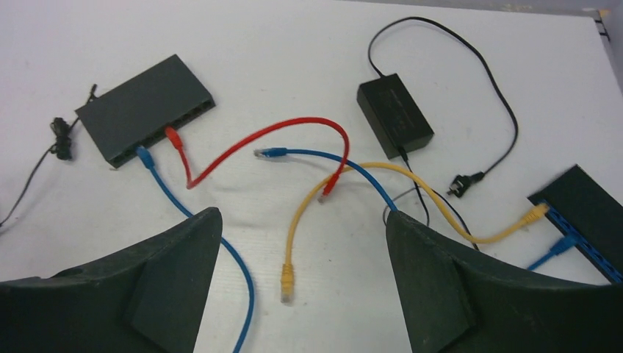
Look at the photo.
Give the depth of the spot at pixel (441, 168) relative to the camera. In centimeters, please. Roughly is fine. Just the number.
42

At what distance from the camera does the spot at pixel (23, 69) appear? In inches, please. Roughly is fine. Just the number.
19

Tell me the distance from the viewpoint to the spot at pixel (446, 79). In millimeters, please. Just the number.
481

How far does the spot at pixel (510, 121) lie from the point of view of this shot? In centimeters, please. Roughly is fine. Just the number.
45

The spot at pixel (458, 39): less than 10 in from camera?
No

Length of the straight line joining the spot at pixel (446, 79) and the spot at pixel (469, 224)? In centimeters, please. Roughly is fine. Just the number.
23

